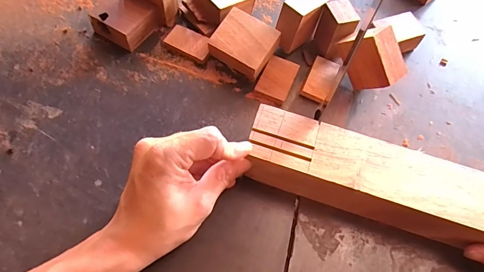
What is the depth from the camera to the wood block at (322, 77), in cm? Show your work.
Edges: (330, 60), (313, 100)
Actual span parallel to the image plane ≈ 5.0 cm
Span in pixels = √((330 - 313)² + (100 - 60)²) = 43 px
Focal length ≈ 360 px
Distance = focal length · actual span / span in pixels = 360 · 5.0 / 43 = 41.9 cm
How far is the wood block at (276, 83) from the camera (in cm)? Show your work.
Edges: (286, 59), (267, 98)
Actual span parallel to the image plane ≈ 4.9 cm
Span in pixels = √((286 - 267)² + (98 - 59)²) = 43 px
Distance = focal length · actual span / span in pixels = 360 · 4.9 / 43 = 41.0 cm
